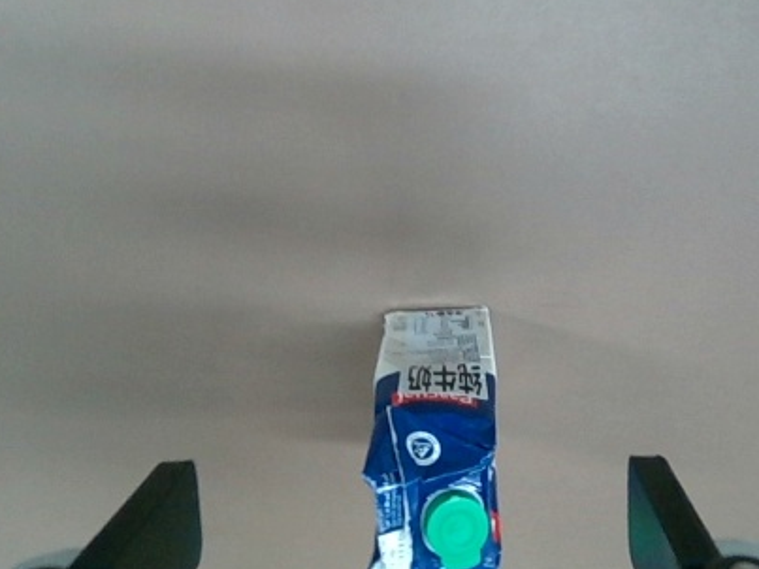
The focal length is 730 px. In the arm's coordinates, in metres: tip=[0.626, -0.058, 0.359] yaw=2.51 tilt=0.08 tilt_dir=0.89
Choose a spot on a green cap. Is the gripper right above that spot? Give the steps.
Green cap: at (454, 513)
Going straight down, the gripper lands at: (443, 190)
Offset right in the image ≈ 0.008 m
Offset up in the image ≈ -0.122 m
Image right, in the arm's axes = (cos(yaw), sin(yaw)) = (cos(2.51), sin(2.51)) = (-0.807, 0.590)
Image up, in the arm's axes = (-sin(yaw), cos(yaw)) = (-0.590, -0.807)
Move = offset right × image right + offset up × image up = 0.008 × (-0.807, 0.590) + (-0.122) × (-0.590, -0.807) = (0.066, 0.103) m
Goal = tip + move = (0.626, -0.058) + (0.066, 0.103) = (0.692, 0.045) m
Length of the move = √(0.066² + 0.103²) = 0.122 m
Lined up (within 0.02 m)? 0.122 ≥ 0.02, so no
